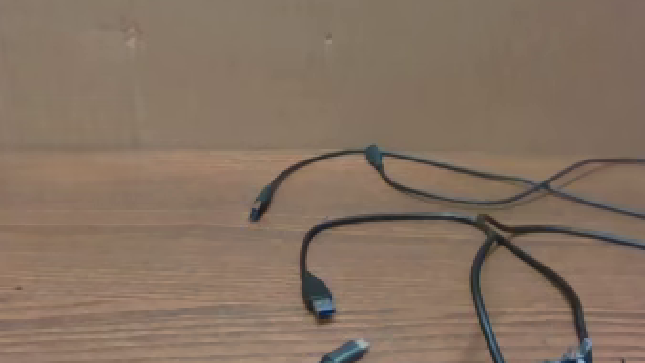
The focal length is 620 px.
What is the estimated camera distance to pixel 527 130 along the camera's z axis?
24.98 inches

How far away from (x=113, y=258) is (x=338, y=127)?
0.27 m

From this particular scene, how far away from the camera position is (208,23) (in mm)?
584

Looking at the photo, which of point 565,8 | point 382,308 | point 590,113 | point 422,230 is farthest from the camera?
point 590,113

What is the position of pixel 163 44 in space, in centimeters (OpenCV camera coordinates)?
(-15.6, -13.3, 59.1)

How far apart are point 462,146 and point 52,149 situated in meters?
0.42

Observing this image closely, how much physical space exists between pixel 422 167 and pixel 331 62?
13.4 cm

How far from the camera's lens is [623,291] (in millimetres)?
433

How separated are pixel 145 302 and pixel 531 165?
39.1 cm

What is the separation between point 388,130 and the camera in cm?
63.3

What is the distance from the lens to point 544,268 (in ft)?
1.48

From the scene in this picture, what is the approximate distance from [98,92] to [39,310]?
28.3 centimetres

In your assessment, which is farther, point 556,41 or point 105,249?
point 556,41

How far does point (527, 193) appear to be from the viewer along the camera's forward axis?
55.9cm

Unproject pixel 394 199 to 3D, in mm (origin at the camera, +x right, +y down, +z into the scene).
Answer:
(60, 15, 543)

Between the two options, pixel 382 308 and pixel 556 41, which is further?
pixel 556 41

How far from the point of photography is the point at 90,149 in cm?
62.8

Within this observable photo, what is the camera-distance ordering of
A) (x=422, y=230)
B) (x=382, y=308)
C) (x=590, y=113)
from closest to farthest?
(x=382, y=308) → (x=422, y=230) → (x=590, y=113)

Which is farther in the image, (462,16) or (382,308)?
(462,16)

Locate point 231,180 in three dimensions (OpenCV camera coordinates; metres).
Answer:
(-0.085, -0.001, 0.571)

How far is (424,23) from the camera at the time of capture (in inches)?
23.09

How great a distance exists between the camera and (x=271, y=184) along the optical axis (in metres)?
0.55

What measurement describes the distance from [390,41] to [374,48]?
16 mm
